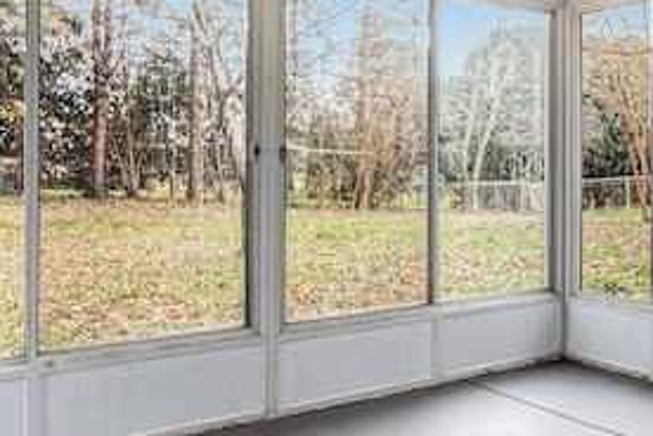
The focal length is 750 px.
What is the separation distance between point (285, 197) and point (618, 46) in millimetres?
2616

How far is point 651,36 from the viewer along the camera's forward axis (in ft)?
15.8

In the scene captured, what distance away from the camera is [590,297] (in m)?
5.24

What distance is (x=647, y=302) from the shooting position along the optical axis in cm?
489

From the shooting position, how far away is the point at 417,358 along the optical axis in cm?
472

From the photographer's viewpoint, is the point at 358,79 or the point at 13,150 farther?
the point at 358,79

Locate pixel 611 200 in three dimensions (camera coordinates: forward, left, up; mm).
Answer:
(5082, -1975, 128)

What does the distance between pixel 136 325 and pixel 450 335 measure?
206cm

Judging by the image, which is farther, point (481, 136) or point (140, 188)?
point (481, 136)

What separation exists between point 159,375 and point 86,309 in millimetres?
496

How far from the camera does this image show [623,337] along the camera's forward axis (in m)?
5.00

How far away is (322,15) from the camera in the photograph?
14.2 ft

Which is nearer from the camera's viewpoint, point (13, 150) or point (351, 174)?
point (13, 150)

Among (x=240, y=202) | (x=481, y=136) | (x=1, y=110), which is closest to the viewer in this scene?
(x=1, y=110)

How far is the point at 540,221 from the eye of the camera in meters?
5.36

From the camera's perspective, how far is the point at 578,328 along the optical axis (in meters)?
5.32

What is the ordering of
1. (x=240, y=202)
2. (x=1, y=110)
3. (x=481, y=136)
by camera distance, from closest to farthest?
(x=1, y=110) → (x=240, y=202) → (x=481, y=136)

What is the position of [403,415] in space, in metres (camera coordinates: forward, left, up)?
(4.21, -0.44, -1.10)

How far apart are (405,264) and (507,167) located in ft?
3.58

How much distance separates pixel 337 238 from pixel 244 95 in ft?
3.30

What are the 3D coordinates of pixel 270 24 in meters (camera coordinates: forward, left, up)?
(4.09, 0.30, 1.07)

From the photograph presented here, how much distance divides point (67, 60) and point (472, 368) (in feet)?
10.3

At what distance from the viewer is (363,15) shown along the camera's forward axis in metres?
4.49
